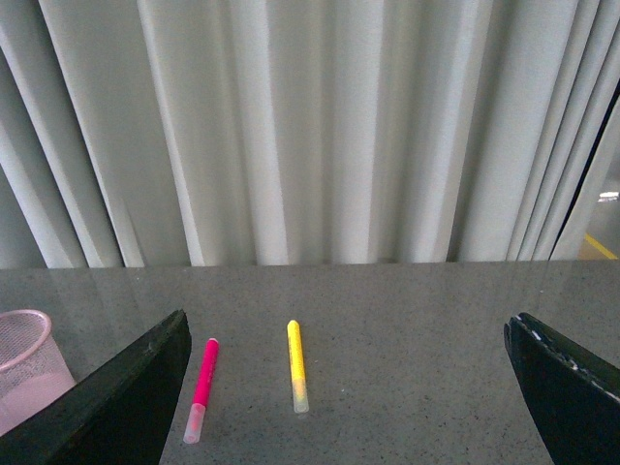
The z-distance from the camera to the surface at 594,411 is 7.1 centimetres.
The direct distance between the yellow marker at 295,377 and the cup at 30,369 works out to 25.8 centimetres.
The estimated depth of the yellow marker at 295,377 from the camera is 43.9 centimetres.
